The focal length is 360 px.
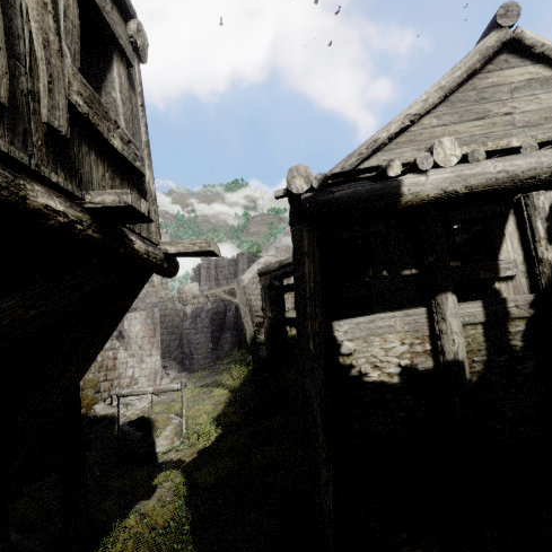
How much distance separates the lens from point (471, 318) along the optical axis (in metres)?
6.99

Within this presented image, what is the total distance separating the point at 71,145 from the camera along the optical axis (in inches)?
110

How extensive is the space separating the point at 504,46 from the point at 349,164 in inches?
148

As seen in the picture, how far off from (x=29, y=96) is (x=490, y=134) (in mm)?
8197

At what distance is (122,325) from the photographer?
24174 millimetres

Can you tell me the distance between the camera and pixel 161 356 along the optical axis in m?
27.0

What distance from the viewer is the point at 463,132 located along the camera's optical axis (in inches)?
304

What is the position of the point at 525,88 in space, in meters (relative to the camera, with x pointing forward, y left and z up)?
(7.63, -5.09, 3.78)

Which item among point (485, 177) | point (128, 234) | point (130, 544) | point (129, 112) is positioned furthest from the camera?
point (130, 544)

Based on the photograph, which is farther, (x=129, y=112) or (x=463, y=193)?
(x=463, y=193)

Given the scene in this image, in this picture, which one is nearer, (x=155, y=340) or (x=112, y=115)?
(x=112, y=115)

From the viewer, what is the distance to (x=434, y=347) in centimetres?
701

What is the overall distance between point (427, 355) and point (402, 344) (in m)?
0.51

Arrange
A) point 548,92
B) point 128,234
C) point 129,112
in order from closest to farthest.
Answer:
point 128,234, point 129,112, point 548,92

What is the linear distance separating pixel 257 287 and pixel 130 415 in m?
17.2

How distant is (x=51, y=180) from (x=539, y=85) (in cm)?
918

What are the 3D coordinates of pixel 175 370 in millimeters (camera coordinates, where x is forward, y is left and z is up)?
(20878, 5921, -5663)

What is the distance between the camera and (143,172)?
3946 millimetres

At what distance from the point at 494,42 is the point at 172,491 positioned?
12.0 m

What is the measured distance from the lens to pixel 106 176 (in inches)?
130

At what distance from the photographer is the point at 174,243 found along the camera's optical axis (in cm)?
415

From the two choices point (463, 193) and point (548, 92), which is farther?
point (548, 92)

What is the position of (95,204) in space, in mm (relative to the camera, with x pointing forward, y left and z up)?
(2623, 1286, 489)
